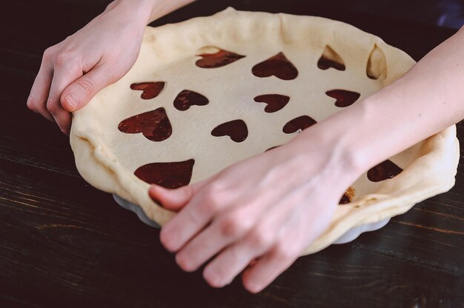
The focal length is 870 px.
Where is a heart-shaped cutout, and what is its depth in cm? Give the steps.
Location: (167, 173)
Endpoints: (135, 174), (192, 172)
Size in the image = √((192 - 135)² + (174 - 172)²) = 57 px
Physical size ≈ 4.0 cm
Depth = focal length × physical size / size in the image = 870 × 4.0 / 57 = 61.1 cm
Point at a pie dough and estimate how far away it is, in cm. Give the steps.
Location: (239, 103)
Endpoints: (76, 112), (453, 126)
Size in the image = √((453 - 76)² + (126 - 112)²) = 377 px
Physical size ≈ 29.0 cm
Depth = focal length × physical size / size in the image = 870 × 29.0 / 377 = 66.9 cm
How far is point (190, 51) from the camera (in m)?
0.725
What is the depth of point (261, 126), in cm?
64.7
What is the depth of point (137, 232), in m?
0.586
